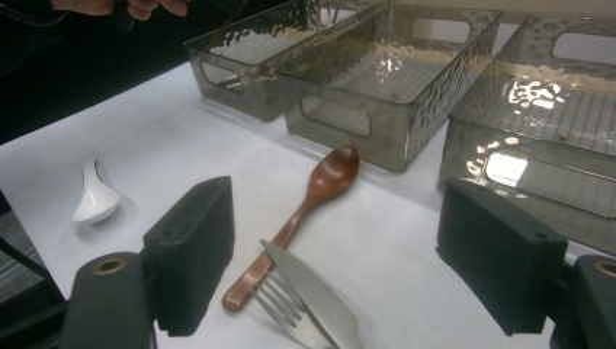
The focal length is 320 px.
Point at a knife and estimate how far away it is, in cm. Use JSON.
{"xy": [336, 319], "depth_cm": 20.2}
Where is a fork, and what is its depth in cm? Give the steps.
Location: (284, 304)
Edge pixels: (282, 327), (304, 306)
Size in pixels = sqrt((304 - 282)**2 + (327 - 306)**2) = 30 px
Real size ~ 2.0 cm
Distance = focal length * real size / size in pixels = 320 * 2.0 / 30 = 21.3 cm
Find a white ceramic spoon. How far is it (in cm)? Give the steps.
Location: (99, 202)
Edge pixels: (85, 191), (119, 197)
Size in pixels = sqrt((119 - 85)**2 + (197 - 191)**2) = 35 px
Real size ~ 3.5 cm
Distance = focal length * real size / size in pixels = 320 * 3.5 / 35 = 32.0 cm
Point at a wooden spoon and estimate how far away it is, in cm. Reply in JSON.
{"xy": [334, 172], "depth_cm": 29.2}
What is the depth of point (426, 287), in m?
0.219
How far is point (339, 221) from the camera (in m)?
0.271
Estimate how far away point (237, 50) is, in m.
0.493
